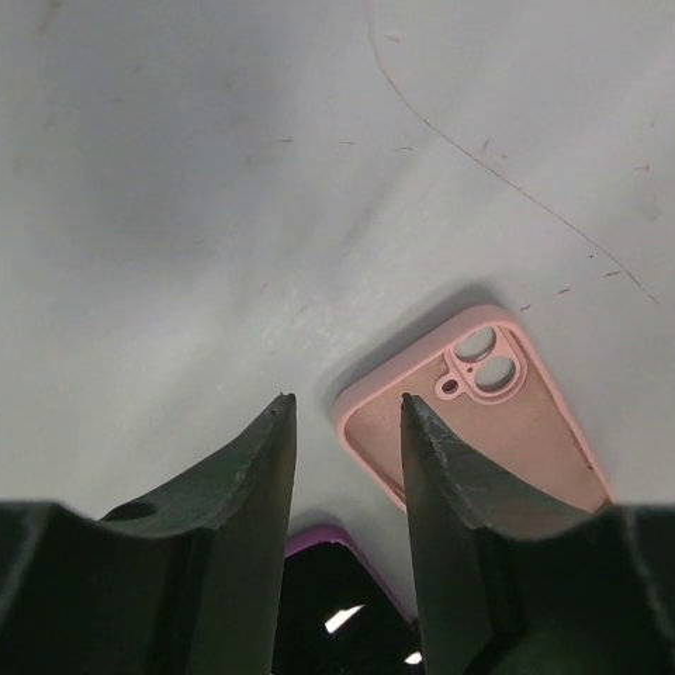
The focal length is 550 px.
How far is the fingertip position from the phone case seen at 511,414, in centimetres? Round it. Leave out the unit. 10
